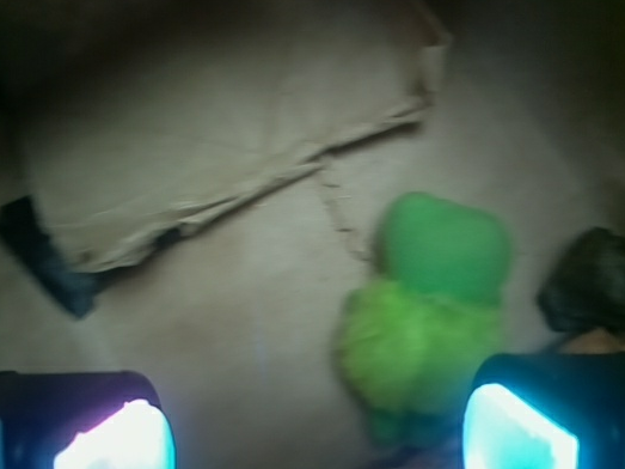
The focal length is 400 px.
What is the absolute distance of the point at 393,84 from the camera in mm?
138

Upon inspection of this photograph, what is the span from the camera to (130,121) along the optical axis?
0.139 meters

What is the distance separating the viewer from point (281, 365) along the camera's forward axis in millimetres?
129

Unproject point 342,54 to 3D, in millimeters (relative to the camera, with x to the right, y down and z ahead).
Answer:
(11, -63, 140)

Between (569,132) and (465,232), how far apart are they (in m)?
0.055

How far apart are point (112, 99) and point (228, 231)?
66mm

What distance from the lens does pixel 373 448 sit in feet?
0.410

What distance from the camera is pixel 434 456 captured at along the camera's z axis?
0.406 feet

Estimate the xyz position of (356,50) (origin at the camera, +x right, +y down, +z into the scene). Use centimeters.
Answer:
(1.6, -6.4, 14.0)

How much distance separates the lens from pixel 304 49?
0.141m

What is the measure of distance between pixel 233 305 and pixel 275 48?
9.1 cm

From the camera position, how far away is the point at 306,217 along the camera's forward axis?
13.4 centimetres

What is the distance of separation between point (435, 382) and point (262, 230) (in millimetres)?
73

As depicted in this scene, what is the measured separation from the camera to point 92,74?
14.2 centimetres

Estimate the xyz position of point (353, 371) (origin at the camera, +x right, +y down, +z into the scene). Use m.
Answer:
(0.013, 0.043, 0.124)

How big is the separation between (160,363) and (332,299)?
0.063m

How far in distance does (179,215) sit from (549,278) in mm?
126

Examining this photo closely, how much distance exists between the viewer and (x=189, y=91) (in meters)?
0.140
